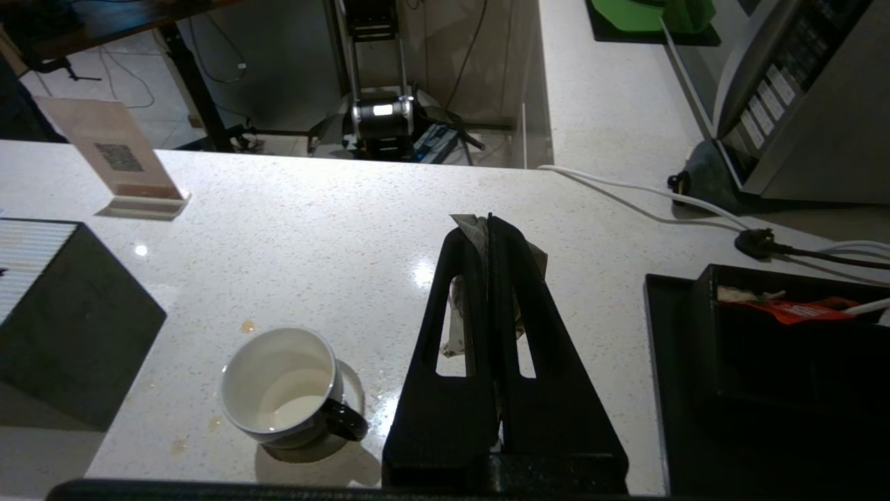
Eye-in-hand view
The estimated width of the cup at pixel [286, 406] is 93 millimetres.
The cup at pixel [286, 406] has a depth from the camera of 417 millimetres.
